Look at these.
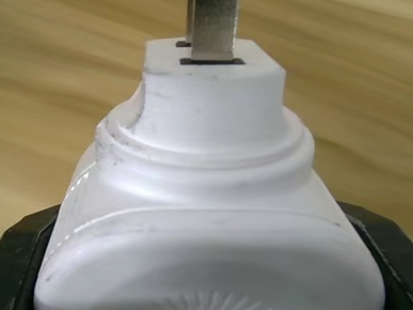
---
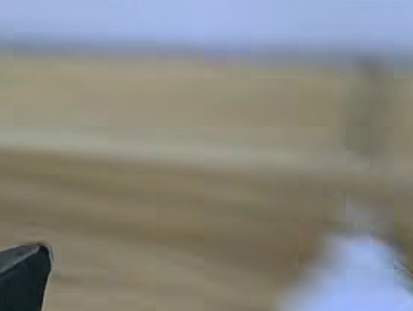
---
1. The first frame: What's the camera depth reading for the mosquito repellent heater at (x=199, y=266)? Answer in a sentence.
From where the picture was taken, the mosquito repellent heater at (x=199, y=266) is about 60mm away.
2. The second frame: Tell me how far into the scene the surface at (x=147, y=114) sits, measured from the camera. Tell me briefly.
The surface at (x=147, y=114) sits 290mm from the camera.
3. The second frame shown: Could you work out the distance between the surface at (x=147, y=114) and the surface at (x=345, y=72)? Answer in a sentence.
The distance separating the surface at (x=147, y=114) and the surface at (x=345, y=72) is roughly 97mm.
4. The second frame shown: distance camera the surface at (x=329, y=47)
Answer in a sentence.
The photo places the surface at (x=329, y=47) at a depth of 281mm.
